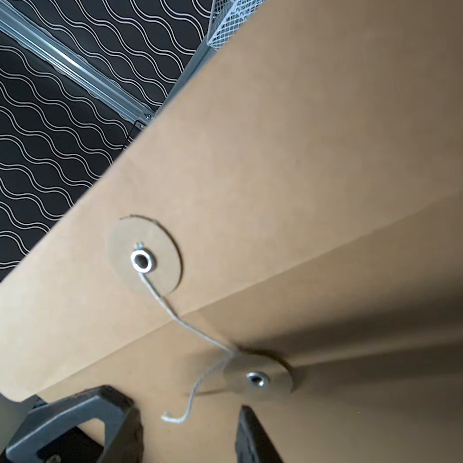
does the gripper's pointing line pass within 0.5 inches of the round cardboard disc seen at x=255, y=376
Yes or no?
No.
